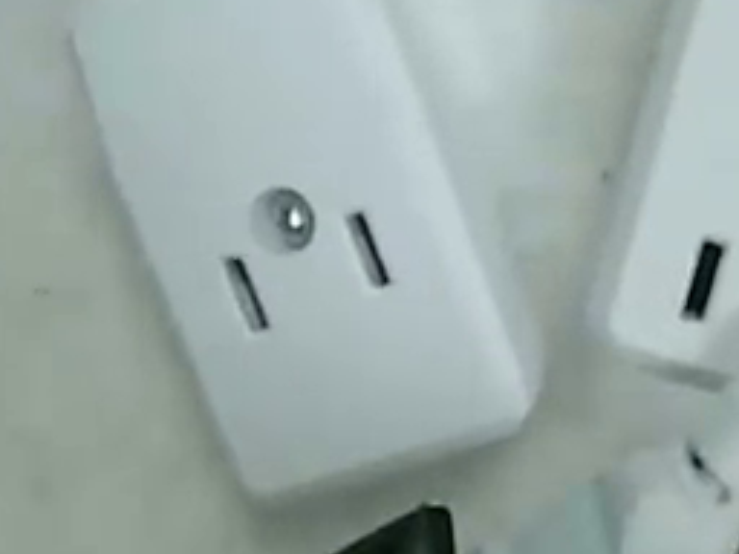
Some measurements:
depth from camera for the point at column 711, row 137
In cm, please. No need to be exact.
Estimated at 11 cm.
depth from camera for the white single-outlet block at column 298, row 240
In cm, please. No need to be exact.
Estimated at 13 cm.
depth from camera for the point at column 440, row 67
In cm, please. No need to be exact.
Estimated at 14 cm.
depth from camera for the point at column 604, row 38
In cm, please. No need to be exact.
Estimated at 13 cm.
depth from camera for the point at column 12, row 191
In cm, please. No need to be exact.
Estimated at 15 cm.
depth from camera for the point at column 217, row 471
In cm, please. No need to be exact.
Estimated at 15 cm.
